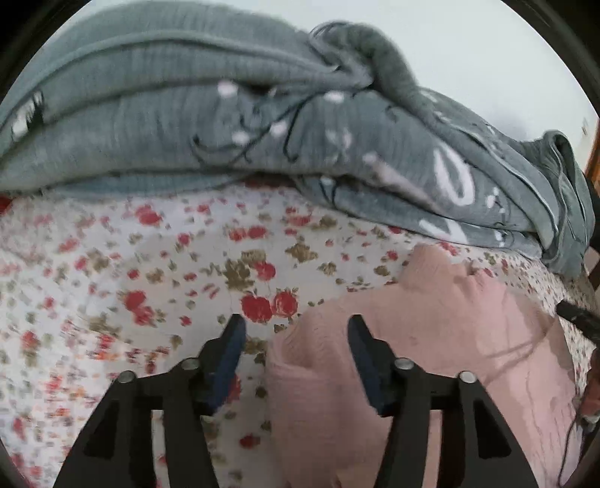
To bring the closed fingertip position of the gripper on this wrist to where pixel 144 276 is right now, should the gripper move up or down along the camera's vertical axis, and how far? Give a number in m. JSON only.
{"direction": "up", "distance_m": 0.022}

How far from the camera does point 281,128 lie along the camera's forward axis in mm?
180

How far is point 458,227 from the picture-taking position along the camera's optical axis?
252mm

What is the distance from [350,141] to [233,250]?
142mm

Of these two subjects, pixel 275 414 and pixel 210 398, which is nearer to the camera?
pixel 210 398

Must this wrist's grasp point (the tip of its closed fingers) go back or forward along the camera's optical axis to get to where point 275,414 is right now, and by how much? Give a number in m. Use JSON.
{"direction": "back", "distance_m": 0.034}

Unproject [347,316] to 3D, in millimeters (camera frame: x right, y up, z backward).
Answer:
(34, -37, -147)

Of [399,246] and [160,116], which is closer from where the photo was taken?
[160,116]

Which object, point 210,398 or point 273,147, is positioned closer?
point 210,398

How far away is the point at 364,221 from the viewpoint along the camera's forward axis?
0.246 metres

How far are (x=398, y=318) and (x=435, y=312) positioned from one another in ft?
0.114

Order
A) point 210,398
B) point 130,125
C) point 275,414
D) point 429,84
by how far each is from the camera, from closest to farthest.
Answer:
point 210,398 → point 275,414 → point 130,125 → point 429,84

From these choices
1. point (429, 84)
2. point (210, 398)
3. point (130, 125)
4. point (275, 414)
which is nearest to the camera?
point (210, 398)

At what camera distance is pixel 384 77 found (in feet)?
0.634

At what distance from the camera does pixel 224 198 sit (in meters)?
0.236

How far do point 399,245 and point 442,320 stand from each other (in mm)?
105

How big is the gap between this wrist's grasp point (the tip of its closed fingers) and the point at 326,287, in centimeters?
5.5

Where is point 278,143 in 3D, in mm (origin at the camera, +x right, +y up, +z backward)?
(-15, 105, -188)

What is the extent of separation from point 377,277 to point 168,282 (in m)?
0.171

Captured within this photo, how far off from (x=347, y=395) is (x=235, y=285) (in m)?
0.107

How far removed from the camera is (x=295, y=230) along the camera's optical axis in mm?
219

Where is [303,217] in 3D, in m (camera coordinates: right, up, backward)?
(0.008, 0.043, -0.234)

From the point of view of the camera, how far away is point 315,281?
0.180 meters

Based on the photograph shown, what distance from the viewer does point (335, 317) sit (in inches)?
5.64

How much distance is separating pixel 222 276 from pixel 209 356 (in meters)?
0.094

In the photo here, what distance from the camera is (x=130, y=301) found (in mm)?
130

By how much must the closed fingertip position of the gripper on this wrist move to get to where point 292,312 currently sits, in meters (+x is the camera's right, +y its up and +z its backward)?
(-0.002, -0.002, -0.027)
